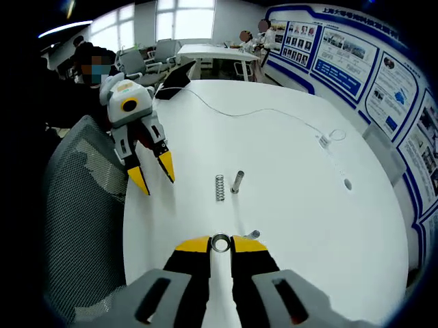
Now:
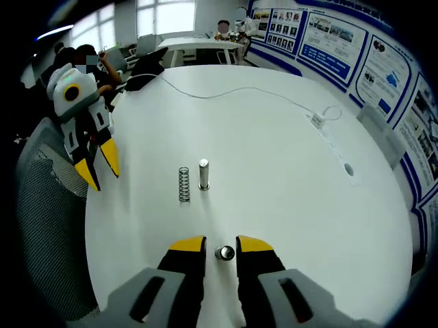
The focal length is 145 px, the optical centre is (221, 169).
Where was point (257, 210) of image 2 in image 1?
[273, 211]
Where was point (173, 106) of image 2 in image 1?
[205, 121]
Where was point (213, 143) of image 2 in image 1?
[240, 157]
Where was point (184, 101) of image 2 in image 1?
[214, 117]
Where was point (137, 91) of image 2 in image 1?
[166, 100]
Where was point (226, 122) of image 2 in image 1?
[250, 140]
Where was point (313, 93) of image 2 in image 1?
[323, 114]
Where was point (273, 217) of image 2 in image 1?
[284, 217]
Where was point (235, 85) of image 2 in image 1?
[256, 104]
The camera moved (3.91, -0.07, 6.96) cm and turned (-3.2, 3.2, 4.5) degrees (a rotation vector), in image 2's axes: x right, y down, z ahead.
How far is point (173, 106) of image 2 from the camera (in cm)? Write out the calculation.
Same point in image 1: (205, 121)
Lens distortion: too large to triangulate
Depth by eye ≈ 32.8 cm
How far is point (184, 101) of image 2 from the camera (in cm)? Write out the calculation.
Same point in image 1: (214, 117)
Lens distortion: too large to triangulate
Depth by eye ≈ 34.5 cm
